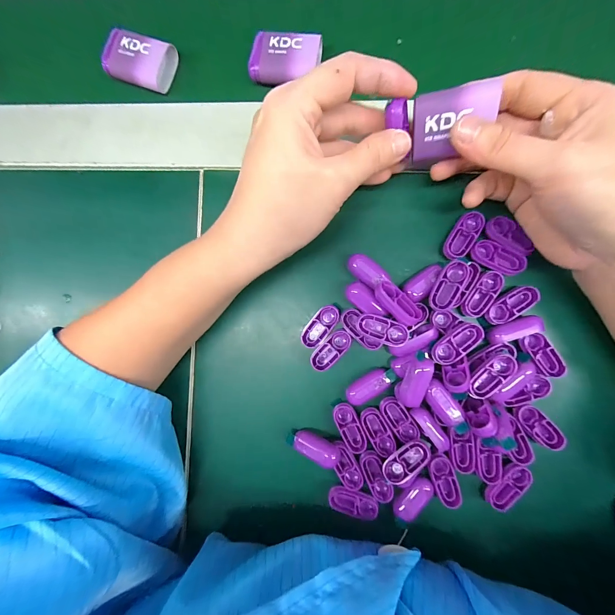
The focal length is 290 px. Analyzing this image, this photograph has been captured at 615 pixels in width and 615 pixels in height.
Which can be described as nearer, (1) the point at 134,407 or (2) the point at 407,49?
(1) the point at 134,407

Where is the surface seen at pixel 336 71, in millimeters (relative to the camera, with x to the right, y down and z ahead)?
(14, -113, 141)

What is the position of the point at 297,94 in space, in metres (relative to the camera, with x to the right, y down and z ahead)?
(-0.005, -0.100, 0.139)

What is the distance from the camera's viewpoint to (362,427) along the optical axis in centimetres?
20.2

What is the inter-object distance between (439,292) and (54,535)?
0.24 meters

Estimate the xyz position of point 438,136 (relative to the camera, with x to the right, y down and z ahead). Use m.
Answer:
(0.074, -0.097, 0.167)

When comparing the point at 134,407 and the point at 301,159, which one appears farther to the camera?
the point at 134,407

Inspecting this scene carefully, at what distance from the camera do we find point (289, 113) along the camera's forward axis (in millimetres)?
140

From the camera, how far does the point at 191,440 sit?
0.22 meters

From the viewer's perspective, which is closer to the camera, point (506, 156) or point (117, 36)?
point (506, 156)

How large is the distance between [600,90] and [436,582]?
0.867 ft

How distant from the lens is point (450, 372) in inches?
7.48

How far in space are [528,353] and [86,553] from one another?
270 millimetres

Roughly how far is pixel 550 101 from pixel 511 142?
0.04 m

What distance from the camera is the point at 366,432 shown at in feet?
0.66

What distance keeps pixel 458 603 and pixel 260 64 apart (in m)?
0.35

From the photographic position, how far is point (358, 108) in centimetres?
16.9

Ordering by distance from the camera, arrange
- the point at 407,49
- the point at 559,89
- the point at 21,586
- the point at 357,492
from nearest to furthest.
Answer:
1. the point at 21,586
2. the point at 559,89
3. the point at 357,492
4. the point at 407,49

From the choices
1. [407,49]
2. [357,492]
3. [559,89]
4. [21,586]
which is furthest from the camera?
[407,49]

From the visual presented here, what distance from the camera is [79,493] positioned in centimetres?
15.8

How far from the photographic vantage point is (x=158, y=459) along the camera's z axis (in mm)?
182

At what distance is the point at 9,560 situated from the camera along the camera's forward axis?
13.0 cm

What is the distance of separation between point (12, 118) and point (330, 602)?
15.12 inches
